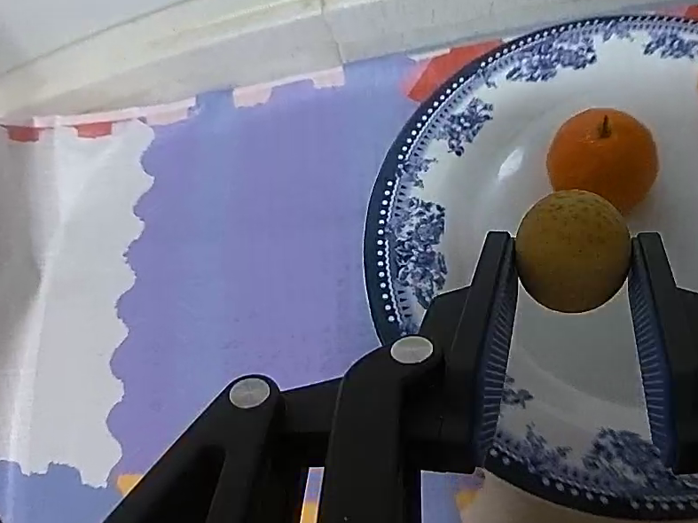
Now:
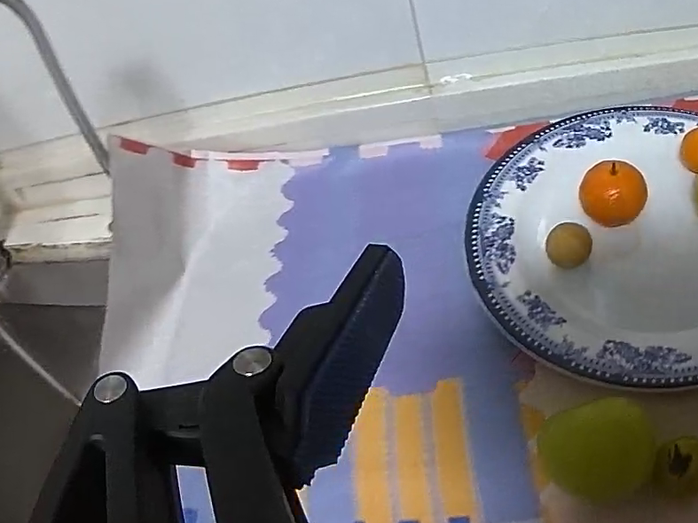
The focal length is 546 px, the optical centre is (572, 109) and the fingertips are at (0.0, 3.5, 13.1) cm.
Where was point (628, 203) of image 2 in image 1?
[629, 179]
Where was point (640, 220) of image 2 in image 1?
[650, 205]
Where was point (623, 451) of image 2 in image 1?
out of view
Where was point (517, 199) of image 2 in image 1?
[449, 172]
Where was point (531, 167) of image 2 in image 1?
[472, 114]
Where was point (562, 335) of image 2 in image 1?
[526, 425]
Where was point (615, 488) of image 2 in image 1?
out of view
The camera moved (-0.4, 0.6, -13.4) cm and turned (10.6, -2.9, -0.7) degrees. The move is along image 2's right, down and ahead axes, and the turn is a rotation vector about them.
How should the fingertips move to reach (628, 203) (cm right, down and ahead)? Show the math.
In image 1: (629, 179)
Lens distortion: small
With the camera's turn undone = (629, 179) rotated by (-10.6, 2.9, 0.7) degrees = (659, 287)
Parallax in y = 287 − 203 = 84 px
Pixels from centre = 287 − 109 = 178 px
Depth = (focal length × move down − pixels from centre × move ahead) / parallax = (546 × 0.6 − 178 × (-13.4)) / 84 = (327.6 − (-2385.2)) / 84 = 2712.8 / 84 = 32.3 cm
Right of the camera = (x − centre x) × depth / focal length = (628 − 572) × 32.3 / 546 = 3.3 cm
Down from the camera = (y − centre y) × depth / focal length = (203 − 109) × 32.3 / 546 = 5.6 cm
Offset = (right, down, depth) − fingertips = (3.3, 5.6, 32.3) − (0.0, 3.5, 13.1) = (3.3, 2.1, 19.2) cm
Between the fingers? no
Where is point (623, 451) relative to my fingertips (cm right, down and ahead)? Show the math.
In image 1: out of view, so can't triangulate
Depth ≈ 18.4 cm
Right of the camera ≈ 2.0 cm
Down from the camera ≈ 13.5 cm
Offset = (right, down, depth) − fingertips = (2.0, 13.5, 18.4) − (0.0, 3.5, 13.1) = (2.0, 10.0, 5.3) cm
Between the fingers? no
